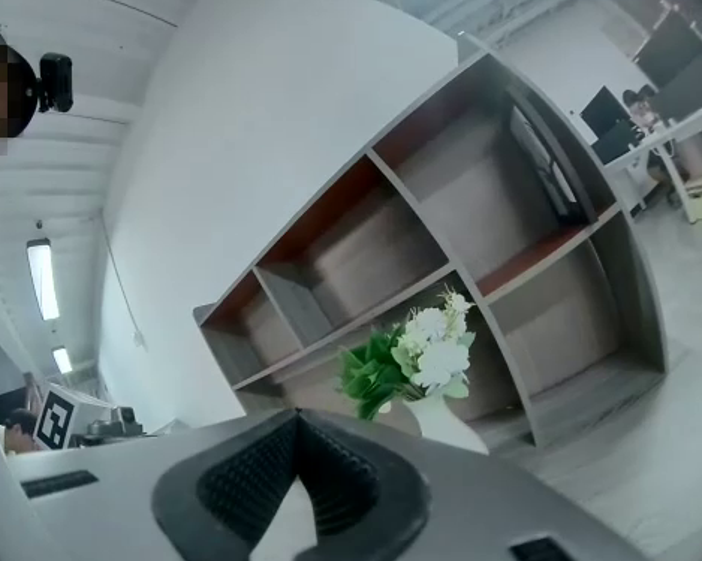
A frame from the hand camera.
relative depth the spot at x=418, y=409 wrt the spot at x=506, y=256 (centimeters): -10
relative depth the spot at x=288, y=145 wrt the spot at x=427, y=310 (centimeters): 23
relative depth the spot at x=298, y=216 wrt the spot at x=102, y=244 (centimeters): -84
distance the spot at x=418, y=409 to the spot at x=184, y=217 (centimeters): 95
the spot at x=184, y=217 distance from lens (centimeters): 72
